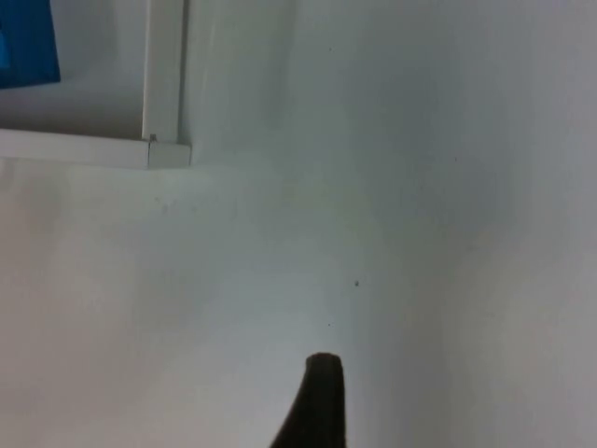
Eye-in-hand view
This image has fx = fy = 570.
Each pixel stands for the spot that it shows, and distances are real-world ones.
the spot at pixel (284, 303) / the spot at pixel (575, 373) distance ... 16 cm
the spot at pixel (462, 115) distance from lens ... 31 cm
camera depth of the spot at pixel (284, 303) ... 32 cm
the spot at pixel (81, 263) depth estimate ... 32 cm
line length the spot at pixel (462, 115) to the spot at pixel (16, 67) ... 23 cm
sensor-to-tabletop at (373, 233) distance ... 31 cm
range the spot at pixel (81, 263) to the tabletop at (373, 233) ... 16 cm
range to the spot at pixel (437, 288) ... 31 cm
